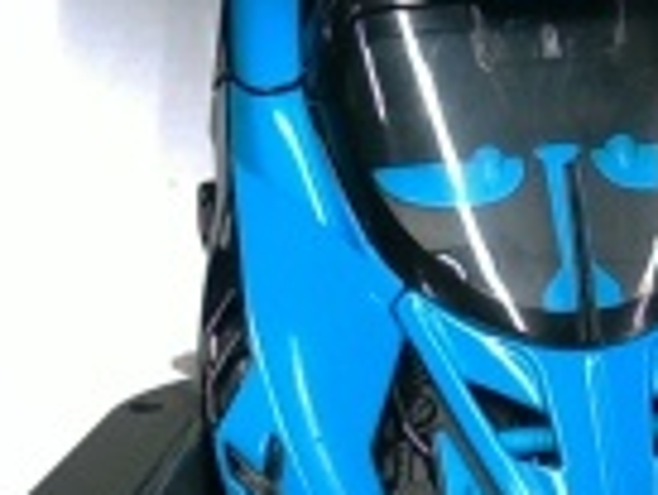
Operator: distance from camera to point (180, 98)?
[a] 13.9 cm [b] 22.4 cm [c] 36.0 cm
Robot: a
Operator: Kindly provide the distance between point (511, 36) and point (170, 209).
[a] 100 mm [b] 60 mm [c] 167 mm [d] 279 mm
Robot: b
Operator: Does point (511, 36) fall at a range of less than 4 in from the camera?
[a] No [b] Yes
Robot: b
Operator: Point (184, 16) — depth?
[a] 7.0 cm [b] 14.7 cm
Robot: b
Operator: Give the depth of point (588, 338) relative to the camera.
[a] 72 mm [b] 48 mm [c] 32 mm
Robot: a
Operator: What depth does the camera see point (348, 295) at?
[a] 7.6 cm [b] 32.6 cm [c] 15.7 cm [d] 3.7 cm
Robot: a
